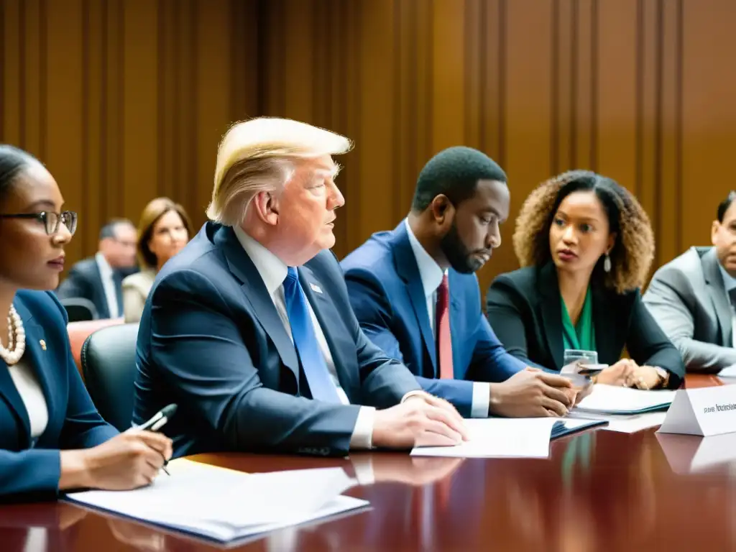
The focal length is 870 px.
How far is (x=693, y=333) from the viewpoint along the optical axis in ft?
11.9

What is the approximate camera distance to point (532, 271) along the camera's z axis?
3277 mm

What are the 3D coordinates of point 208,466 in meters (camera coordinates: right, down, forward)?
(-0.27, 0.32, 1.45)

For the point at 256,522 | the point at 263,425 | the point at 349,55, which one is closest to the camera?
the point at 256,522

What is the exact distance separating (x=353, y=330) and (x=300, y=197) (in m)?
0.40

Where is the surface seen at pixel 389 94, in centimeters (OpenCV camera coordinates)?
(15, -124, 591)

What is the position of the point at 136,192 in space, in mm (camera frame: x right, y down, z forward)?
(-1842, -660, 6887)

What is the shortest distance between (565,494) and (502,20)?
4630 mm

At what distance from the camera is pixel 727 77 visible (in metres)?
5.01

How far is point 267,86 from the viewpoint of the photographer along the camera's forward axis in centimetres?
663

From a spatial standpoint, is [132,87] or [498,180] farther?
[132,87]

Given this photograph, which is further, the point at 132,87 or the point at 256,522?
the point at 132,87

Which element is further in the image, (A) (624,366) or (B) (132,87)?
(B) (132,87)

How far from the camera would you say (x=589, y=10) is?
17.3ft

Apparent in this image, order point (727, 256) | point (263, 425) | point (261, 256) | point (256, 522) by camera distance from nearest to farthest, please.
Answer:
point (256, 522), point (263, 425), point (261, 256), point (727, 256)

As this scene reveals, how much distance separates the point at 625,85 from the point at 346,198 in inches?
80.6

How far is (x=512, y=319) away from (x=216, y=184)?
1.54m

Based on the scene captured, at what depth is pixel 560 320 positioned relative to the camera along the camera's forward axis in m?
3.13

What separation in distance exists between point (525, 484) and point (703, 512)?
0.87 ft

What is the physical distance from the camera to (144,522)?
111cm

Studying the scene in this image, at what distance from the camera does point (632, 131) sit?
17.1 feet

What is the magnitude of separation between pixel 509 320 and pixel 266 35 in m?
4.25

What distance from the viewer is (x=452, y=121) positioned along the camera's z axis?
5617 millimetres
